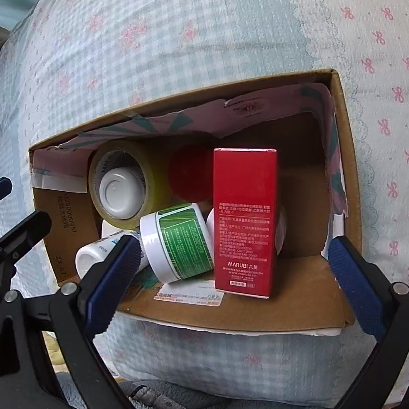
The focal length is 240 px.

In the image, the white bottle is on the left.
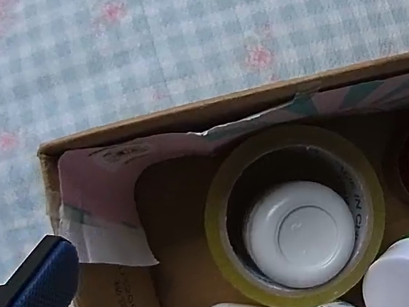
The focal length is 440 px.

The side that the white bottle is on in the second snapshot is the right.
